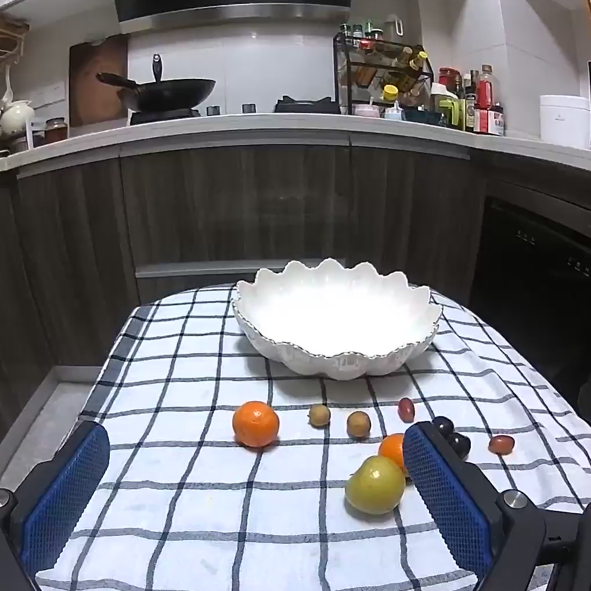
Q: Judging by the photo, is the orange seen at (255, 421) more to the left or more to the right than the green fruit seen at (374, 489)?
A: left
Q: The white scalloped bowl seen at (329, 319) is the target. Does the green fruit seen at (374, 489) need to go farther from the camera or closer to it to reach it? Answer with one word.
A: farther
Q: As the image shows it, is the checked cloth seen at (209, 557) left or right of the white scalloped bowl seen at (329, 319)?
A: left
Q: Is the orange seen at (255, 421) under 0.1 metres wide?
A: yes
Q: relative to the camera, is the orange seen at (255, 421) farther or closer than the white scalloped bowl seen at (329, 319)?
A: closer
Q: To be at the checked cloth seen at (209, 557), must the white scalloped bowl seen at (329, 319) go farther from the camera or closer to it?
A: closer
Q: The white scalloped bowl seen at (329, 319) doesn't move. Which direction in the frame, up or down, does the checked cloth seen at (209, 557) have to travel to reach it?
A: up
